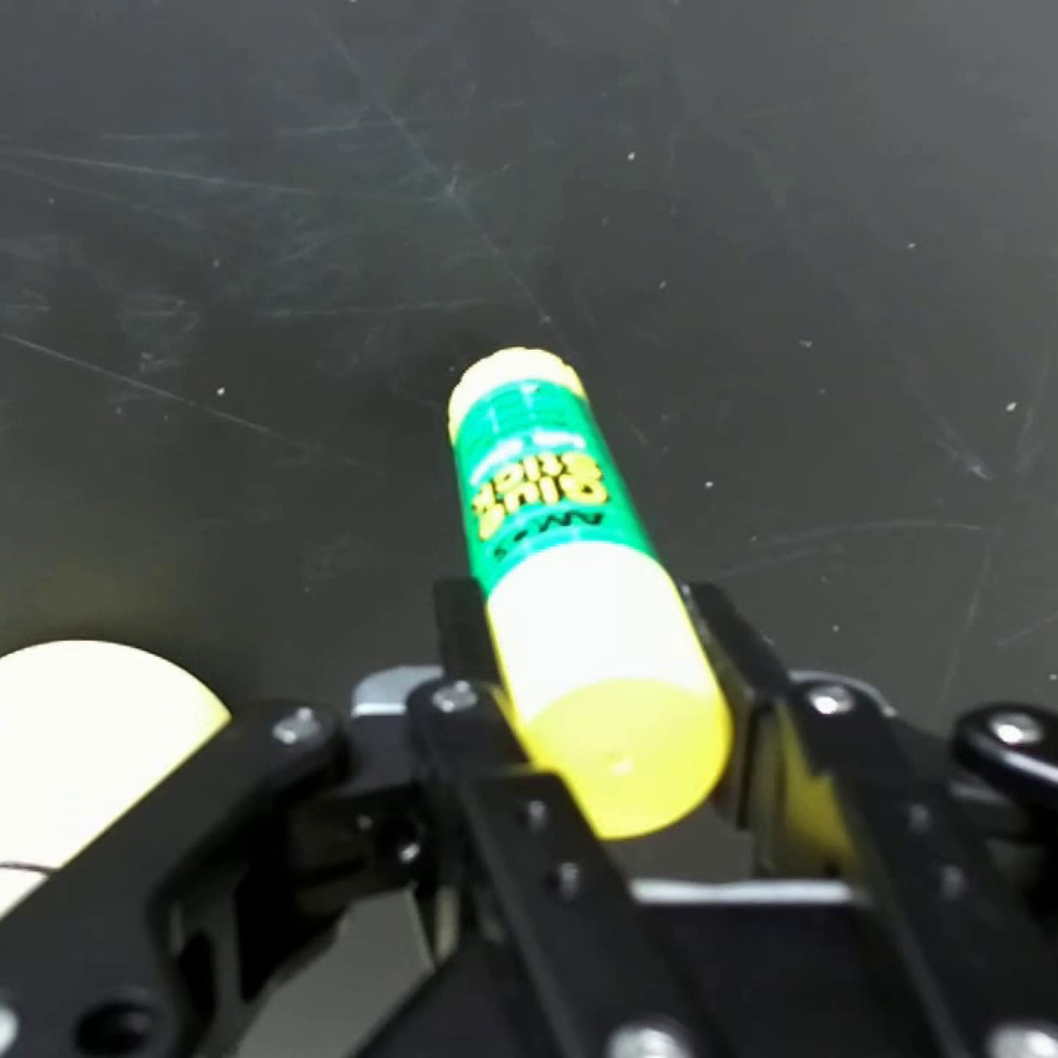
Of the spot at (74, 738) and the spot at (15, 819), the spot at (74, 738) is lower.
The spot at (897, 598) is 0.0 cm above the table.
